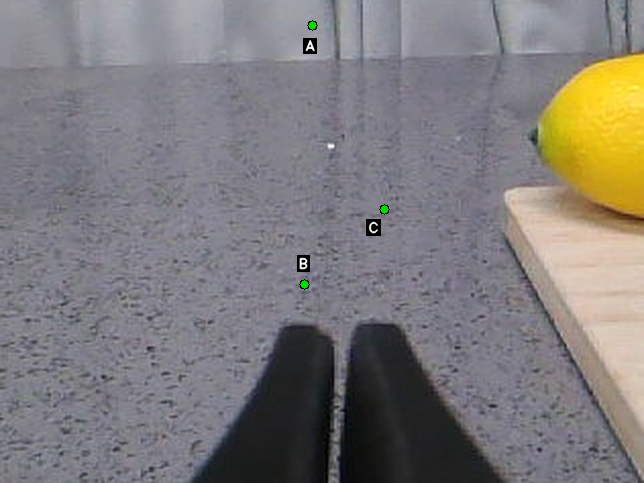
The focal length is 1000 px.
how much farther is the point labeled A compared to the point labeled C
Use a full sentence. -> The distance from the camera to the point labeled A exceeds that to the point labeled C by 0.261m.
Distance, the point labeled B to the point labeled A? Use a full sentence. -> The Euclidean distance from the point labeled B to the point labeled A measures 0.371m.
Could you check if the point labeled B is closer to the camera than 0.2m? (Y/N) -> N.
